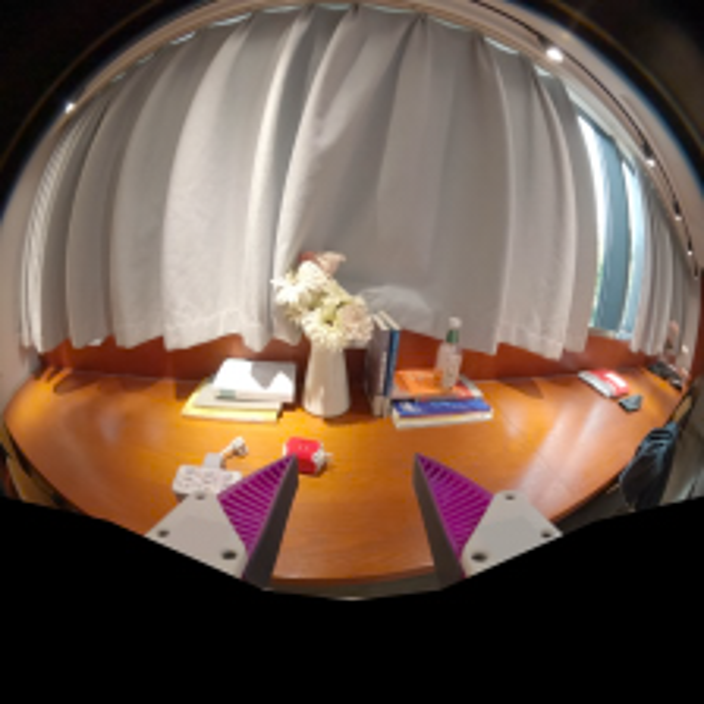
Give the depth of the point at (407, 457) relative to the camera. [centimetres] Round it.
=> approximately 56 centimetres
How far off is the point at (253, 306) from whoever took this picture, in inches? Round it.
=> approximately 23 inches
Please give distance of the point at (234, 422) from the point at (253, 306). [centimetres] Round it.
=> approximately 29 centimetres
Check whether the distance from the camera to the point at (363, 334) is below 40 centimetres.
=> no
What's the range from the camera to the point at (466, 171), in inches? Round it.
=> approximately 23 inches
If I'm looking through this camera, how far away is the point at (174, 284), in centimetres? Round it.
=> approximately 53 centimetres
